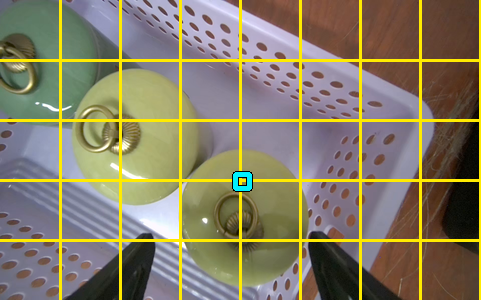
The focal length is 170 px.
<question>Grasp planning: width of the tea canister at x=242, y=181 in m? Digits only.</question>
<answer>0.078</answer>
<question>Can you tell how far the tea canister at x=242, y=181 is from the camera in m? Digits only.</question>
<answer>0.099</answer>
